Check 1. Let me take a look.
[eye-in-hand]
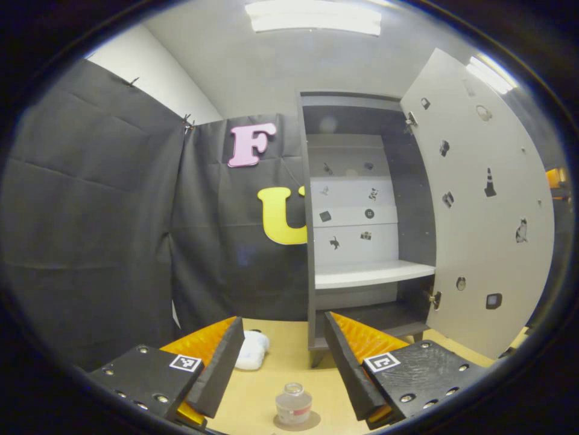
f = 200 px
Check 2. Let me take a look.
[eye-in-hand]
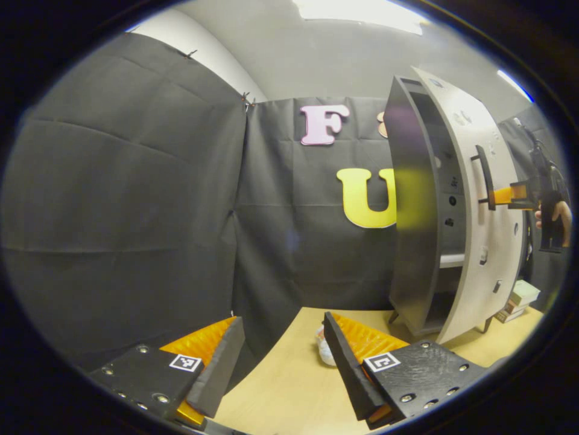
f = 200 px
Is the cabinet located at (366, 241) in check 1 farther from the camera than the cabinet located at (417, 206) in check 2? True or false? True.
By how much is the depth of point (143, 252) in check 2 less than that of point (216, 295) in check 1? 42.3 centimeters.
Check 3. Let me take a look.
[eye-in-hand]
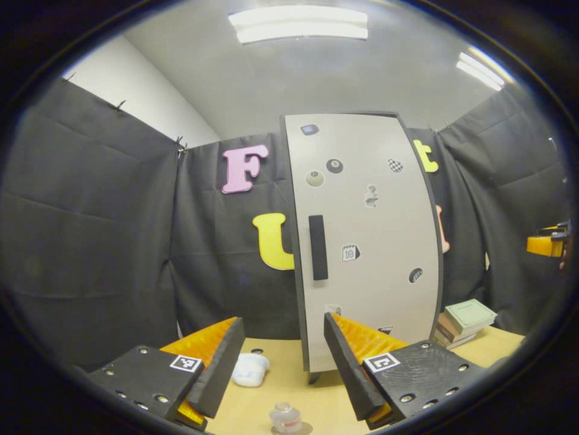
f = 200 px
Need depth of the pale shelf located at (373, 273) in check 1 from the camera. 47.9 centimeters.
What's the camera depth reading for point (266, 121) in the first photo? 110.7 centimeters.
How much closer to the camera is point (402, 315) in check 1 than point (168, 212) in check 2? 9.5 centimeters.
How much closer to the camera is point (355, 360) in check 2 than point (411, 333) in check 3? 26.4 centimeters.
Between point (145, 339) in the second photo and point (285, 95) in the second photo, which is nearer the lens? Point (145, 339) in the second photo.
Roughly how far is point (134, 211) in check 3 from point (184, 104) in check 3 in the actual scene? 197.2 centimeters.
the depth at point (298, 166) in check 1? 99.9 centimeters.
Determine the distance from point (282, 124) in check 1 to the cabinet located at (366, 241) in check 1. 93.2 centimeters.
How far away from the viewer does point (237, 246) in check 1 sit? 92.4 centimeters.
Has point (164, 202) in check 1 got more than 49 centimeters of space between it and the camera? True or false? True.
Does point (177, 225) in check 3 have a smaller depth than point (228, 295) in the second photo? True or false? False.
